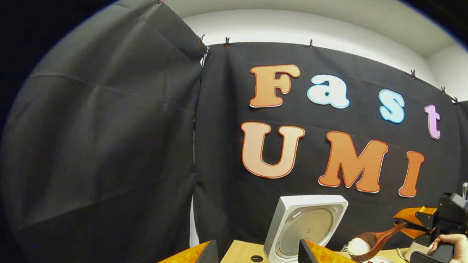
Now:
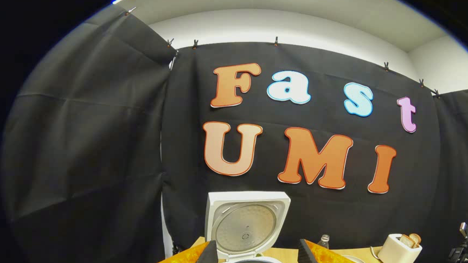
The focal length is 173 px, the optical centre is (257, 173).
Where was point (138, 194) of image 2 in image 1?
[170, 195]
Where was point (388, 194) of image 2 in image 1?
[415, 198]
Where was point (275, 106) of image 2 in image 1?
[316, 109]
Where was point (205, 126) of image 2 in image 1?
[244, 126]
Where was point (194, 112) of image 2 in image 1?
[231, 112]
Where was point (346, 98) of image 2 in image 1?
[381, 105]
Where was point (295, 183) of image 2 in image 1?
[334, 186]
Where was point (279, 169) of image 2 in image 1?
[320, 172]
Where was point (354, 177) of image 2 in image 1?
[388, 181]
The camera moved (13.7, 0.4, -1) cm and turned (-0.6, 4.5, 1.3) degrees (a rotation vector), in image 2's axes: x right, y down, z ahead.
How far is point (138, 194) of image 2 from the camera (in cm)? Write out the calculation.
Same point in image 1: (170, 195)
Lens distortion: too large to triangulate
Depth by eye: about 75.1 cm
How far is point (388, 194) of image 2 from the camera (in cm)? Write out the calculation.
Same point in image 1: (415, 198)
Lens distortion: too large to triangulate
Depth by eye: about 79.3 cm
